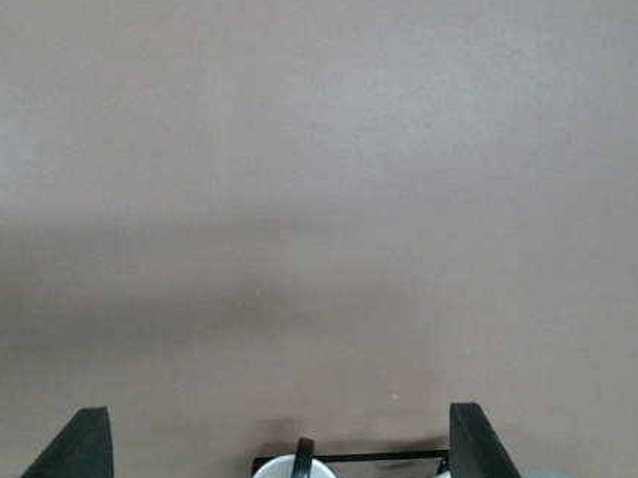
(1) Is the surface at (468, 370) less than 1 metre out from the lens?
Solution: yes
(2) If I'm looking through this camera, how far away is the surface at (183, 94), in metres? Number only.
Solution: 0.578
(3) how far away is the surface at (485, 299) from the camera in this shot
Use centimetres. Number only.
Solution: 60.4
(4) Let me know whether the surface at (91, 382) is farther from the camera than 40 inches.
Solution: no
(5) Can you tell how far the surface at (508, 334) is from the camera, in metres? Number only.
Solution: 0.610
